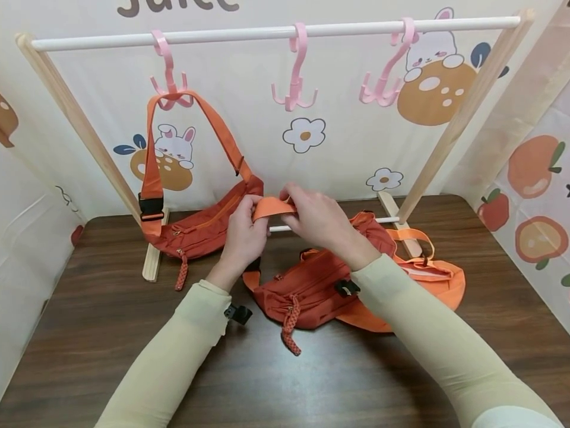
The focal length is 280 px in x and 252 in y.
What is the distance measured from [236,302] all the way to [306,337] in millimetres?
151

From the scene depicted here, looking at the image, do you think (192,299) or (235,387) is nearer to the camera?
(192,299)

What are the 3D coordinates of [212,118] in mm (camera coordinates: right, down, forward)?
(-113, -165, 425)

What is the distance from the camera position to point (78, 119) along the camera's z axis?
37.7 cm

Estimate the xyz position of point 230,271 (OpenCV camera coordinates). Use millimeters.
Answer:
(-84, 98, 418)

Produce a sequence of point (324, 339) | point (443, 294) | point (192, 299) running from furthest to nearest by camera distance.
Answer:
point (443, 294) > point (324, 339) > point (192, 299)

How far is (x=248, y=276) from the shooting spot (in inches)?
21.87

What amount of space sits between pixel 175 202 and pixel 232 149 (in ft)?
0.924

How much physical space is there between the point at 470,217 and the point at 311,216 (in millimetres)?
523

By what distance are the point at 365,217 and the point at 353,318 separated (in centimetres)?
22.6

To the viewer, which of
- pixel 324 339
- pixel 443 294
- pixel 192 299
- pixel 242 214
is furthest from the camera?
pixel 443 294

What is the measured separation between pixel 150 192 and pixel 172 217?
0.933ft

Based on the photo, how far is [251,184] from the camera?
574 millimetres

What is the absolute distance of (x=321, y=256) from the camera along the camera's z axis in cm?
56.8

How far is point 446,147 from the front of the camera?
506 mm

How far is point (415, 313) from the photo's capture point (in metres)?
0.380

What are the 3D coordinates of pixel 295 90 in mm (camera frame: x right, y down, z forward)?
(14, -194, 392)

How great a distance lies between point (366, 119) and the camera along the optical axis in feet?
1.824

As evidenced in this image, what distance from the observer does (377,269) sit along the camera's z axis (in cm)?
39.9

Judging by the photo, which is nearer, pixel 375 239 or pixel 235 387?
pixel 235 387

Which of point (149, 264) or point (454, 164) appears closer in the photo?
point (149, 264)

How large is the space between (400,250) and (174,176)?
1.789 ft

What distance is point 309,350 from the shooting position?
0.498m
